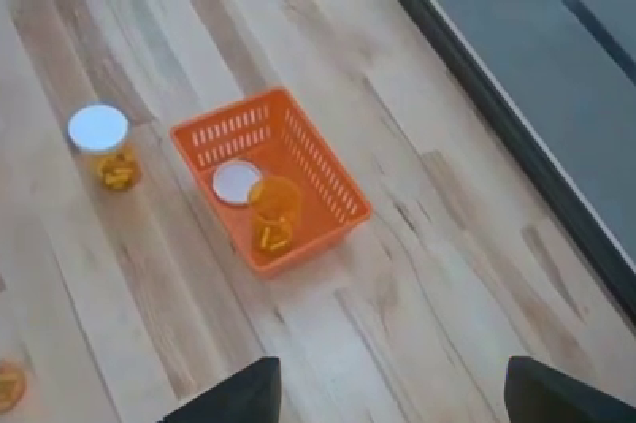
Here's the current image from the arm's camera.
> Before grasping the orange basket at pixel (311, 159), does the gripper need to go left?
Yes.
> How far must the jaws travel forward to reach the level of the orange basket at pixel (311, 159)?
386mm.
